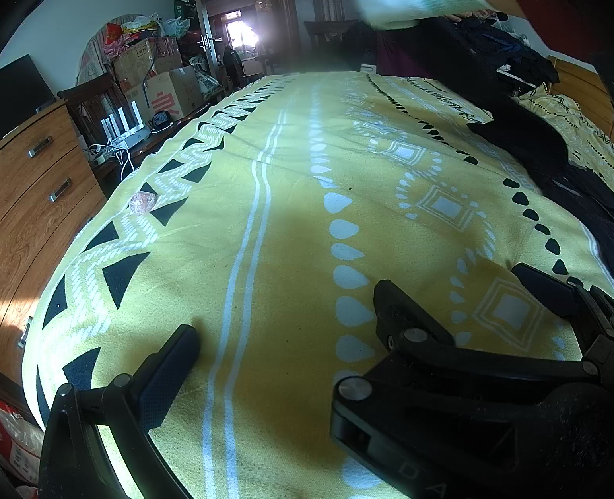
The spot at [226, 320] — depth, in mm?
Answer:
111 mm.
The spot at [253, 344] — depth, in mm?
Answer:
103 mm.
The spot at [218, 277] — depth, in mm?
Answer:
128 mm.
